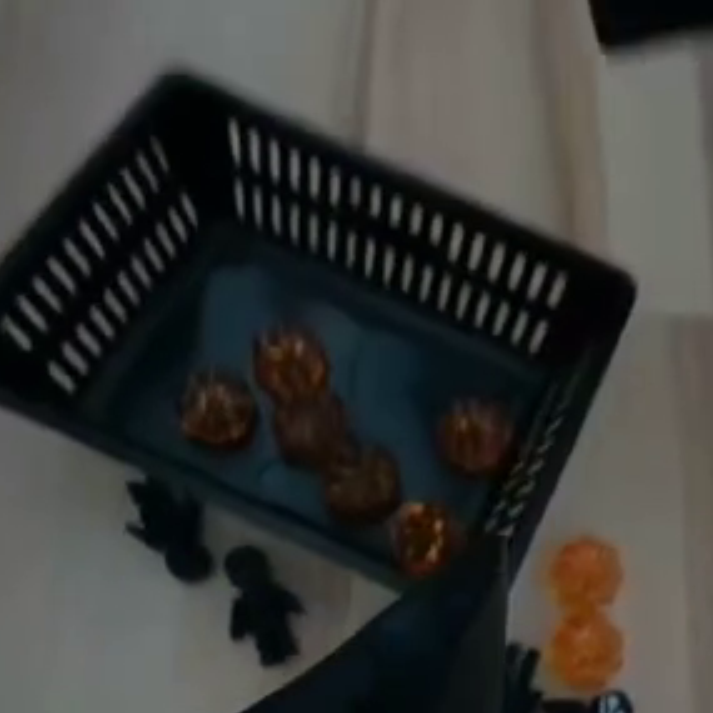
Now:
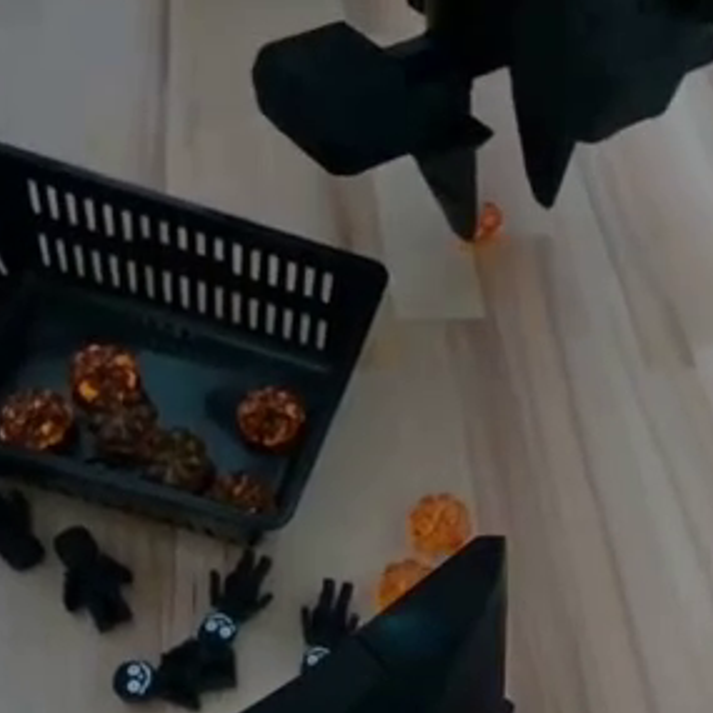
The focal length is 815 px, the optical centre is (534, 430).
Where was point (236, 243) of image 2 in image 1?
[458, 223]
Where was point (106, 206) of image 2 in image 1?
[313, 160]
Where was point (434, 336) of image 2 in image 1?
[658, 340]
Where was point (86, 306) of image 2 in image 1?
[277, 267]
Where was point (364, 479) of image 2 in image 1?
[565, 514]
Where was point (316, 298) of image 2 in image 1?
[541, 300]
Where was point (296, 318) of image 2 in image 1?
[512, 315]
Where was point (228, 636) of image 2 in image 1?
hidden
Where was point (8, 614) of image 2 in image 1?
[177, 634]
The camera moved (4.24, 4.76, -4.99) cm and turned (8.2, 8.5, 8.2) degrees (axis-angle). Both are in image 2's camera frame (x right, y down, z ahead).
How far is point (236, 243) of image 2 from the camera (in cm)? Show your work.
Same point in image 1: (458, 223)
Lens distortion: small
Without the rotation = (458, 223) rotated by (-8.2, -8.5, -8.2) degrees = (316, 361)
Disparity in y = 361 - 243 = 118 px
Pixels from centre = 361 - 430 = -69 px
Depth = (focal length * move down - pixels from centre * move ahead) / disparity = (815 * 4.76 - (-69) * (-4.99)) / 118 = (3879.4 - 344.31) / 118 = 3535.09 / 118 = 30.0 cm
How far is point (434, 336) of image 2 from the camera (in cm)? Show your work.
Same point in image 1: (658, 340)
Lens distortion: small
Without the rotation = (658, 340) rotated by (-8.2, -8.5, -8.2) degrees = (530, 449)
Disparity in y = 449 - 336 = 113 px
Pixels from centre = 449 - 430 = 19 px
Depth = (focal length * move down - pixels from centre * move ahead) / disparity = (815 * 4.76 - 19 * (-4.99)) / 113 = (3879.4 - (-94.81)) / 113 = 3974.21 / 113 = 35.2 cm
